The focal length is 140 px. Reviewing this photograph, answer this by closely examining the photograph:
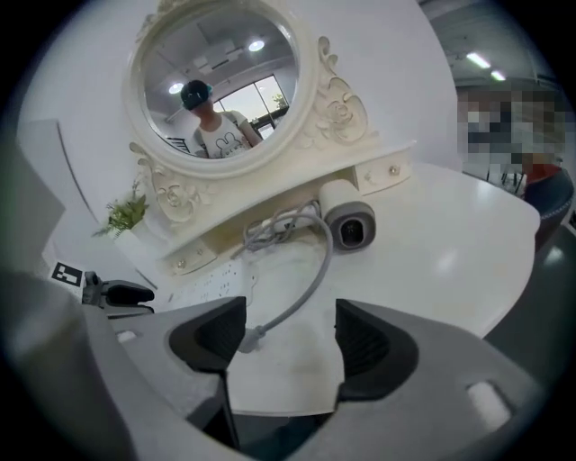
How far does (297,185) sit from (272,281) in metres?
0.18

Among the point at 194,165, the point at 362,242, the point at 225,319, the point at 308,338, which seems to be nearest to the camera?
the point at 225,319

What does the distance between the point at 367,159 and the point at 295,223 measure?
193mm

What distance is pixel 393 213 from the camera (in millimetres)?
200

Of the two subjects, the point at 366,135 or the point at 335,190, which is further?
the point at 366,135

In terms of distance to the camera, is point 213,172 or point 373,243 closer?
point 373,243

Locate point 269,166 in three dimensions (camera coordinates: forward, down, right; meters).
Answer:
(0.330, -0.168, -0.052)

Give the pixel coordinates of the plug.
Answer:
[249,339]

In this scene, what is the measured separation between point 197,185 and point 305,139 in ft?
1.04

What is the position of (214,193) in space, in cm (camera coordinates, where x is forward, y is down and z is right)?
(34.7, -10.6, -21.1)

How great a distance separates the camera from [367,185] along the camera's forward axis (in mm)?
257

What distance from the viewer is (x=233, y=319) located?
6.9 centimetres

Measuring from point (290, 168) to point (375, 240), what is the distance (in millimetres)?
272

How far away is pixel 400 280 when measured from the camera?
12.3 cm

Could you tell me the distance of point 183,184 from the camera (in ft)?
1.04

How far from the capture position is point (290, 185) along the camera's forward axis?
25.8 centimetres

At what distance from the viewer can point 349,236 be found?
0.557ft

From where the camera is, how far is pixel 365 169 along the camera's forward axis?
0.795 feet
